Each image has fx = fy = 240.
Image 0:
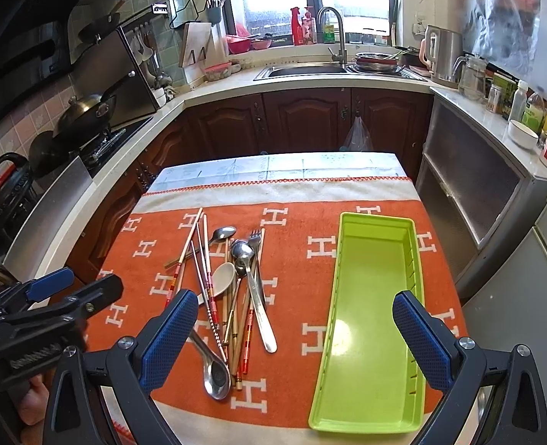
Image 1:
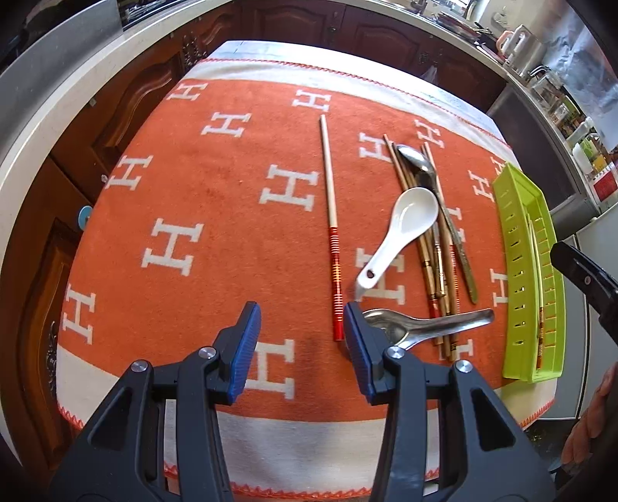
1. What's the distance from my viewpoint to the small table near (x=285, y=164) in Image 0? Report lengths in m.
0.562 m.
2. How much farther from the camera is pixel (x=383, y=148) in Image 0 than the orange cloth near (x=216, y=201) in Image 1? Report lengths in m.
0.785 m.
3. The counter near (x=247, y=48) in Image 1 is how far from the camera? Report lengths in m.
0.335 m.
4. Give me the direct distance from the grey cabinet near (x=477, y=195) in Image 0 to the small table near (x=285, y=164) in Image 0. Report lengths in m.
0.622 m.
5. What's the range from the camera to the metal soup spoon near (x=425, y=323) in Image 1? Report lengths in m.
0.168 m.
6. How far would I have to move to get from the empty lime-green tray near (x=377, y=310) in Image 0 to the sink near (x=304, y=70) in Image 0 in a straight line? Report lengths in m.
1.150 m.
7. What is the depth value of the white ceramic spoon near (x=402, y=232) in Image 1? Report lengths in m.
0.200 m.
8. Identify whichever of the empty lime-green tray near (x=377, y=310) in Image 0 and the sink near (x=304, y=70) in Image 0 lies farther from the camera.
The sink.
